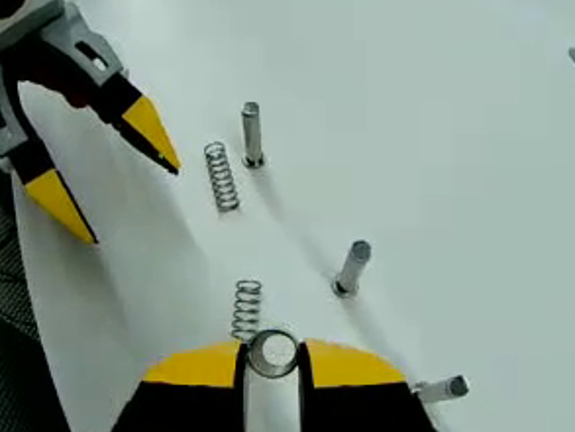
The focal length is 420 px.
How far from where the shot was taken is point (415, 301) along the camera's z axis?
0.841 ft

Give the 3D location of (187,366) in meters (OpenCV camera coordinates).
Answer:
(-0.023, 0.036, 0.092)

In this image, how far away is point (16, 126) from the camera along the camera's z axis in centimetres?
19.2

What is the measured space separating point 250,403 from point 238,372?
15.3 centimetres

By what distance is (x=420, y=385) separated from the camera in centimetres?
22.5

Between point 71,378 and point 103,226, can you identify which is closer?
point 71,378

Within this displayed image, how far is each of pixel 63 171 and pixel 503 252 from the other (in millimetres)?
341

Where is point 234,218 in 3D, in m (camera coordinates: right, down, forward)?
(-0.036, 0.002, 0.283)

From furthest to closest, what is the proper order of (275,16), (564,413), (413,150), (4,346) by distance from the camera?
1. (275,16)
2. (413,150)
3. (4,346)
4. (564,413)

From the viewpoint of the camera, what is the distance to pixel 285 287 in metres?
0.261

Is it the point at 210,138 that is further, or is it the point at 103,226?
the point at 210,138

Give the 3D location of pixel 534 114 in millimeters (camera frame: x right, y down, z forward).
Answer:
(235, -86, 334)

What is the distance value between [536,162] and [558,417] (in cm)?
20.9

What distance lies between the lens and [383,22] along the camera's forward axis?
15.36 inches

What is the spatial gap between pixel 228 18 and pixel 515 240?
341 millimetres

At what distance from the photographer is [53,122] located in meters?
0.323

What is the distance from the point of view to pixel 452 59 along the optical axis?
365mm

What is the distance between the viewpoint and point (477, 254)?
271 mm

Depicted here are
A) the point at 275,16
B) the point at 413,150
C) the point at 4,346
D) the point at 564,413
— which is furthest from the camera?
the point at 275,16

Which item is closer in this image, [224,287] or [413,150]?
[224,287]

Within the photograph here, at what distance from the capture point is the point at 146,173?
299mm

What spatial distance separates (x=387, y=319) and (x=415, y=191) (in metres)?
0.098

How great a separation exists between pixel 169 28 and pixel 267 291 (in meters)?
0.290
